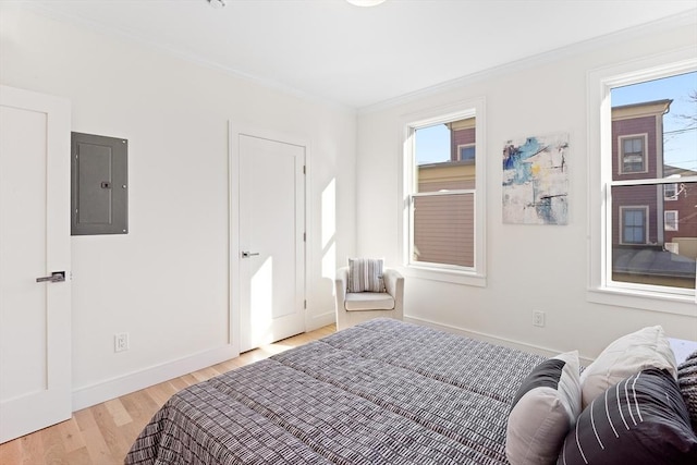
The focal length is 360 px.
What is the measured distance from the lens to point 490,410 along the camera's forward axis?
1301 mm

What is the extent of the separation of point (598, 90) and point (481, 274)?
1.76 m

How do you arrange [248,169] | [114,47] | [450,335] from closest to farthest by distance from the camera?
[450,335] < [114,47] < [248,169]

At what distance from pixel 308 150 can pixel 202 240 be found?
1.51m

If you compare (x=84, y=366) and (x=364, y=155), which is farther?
(x=364, y=155)

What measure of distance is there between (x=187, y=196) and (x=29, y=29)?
136 centimetres

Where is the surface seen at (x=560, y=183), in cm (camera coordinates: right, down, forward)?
(173, -40, 291)

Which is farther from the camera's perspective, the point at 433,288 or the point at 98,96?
the point at 433,288

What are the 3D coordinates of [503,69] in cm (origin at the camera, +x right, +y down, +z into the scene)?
(139, -146, 319)

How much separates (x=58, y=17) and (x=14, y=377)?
223 cm

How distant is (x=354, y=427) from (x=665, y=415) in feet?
2.75

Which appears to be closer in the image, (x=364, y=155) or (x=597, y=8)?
(x=597, y=8)

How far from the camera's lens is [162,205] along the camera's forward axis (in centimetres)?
276

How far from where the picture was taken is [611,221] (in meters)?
2.80

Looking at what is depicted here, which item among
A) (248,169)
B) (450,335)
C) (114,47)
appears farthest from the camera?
(248,169)

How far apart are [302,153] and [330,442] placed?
3.11 meters

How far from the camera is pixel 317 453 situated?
107 cm

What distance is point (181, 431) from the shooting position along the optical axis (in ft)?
4.17

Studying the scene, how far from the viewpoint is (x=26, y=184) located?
2088mm

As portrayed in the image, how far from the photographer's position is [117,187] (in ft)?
8.25

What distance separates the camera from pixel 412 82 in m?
3.54

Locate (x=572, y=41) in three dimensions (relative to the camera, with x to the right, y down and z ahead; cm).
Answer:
(173, -147, 275)

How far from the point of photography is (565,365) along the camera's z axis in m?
1.23
